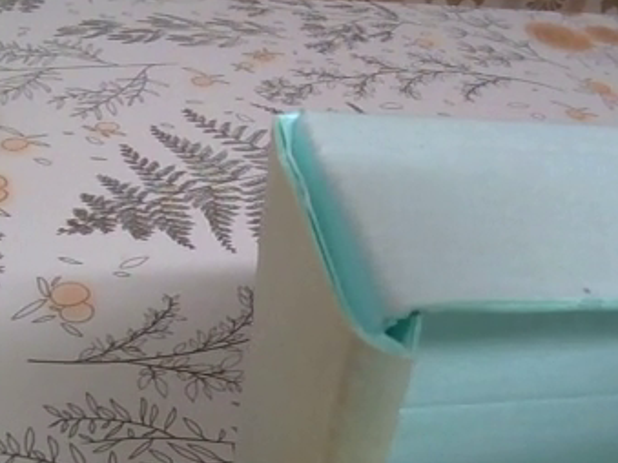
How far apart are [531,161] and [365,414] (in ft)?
0.126

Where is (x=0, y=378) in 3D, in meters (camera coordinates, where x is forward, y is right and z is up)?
(0.169, -0.075, -0.036)

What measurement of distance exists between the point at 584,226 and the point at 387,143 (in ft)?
0.077

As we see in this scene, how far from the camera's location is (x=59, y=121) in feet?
0.867

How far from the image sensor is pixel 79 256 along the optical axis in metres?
0.208

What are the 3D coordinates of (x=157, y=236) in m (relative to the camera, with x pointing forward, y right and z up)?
(0.221, -0.047, -0.002)

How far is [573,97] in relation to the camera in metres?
0.359

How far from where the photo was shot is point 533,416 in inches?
5.22

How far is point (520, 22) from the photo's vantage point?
437 millimetres

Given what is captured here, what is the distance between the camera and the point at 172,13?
1.184ft

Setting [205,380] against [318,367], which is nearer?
[318,367]

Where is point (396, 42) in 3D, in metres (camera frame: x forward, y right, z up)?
(0.378, 0.046, 0.098)

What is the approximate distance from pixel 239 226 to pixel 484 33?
0.245 meters

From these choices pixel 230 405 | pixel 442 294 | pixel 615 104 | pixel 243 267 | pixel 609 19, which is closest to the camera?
pixel 442 294

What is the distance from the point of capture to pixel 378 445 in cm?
6.6

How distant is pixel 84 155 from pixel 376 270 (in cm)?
20.6

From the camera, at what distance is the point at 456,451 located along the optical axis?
133mm

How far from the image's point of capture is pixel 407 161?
0.079m

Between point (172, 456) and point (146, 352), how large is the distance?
0.107 feet

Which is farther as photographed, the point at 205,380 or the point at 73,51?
the point at 73,51

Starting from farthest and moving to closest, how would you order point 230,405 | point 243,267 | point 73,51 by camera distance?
point 73,51
point 243,267
point 230,405
